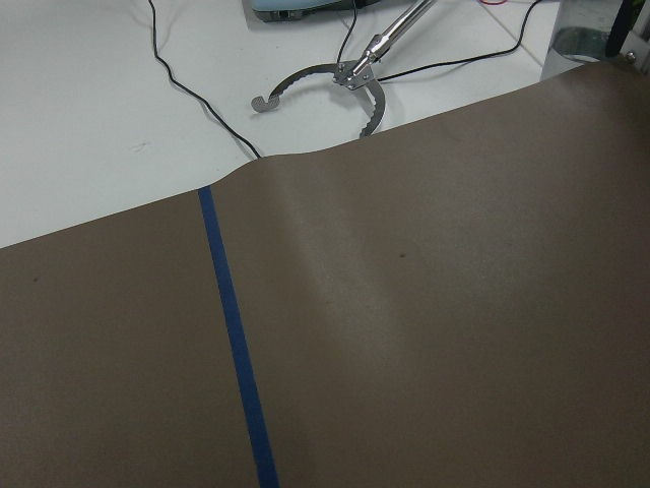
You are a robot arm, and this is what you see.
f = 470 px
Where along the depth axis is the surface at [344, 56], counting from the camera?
0.618 meters
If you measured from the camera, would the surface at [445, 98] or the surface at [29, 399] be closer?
the surface at [29, 399]
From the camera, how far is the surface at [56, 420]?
0.284 meters
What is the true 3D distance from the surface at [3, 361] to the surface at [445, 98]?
0.500 meters
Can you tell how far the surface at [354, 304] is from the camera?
0.304 meters
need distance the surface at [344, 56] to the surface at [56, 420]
0.522 meters
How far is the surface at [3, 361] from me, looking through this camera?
0.310 meters
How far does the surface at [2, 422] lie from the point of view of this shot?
0.287 meters
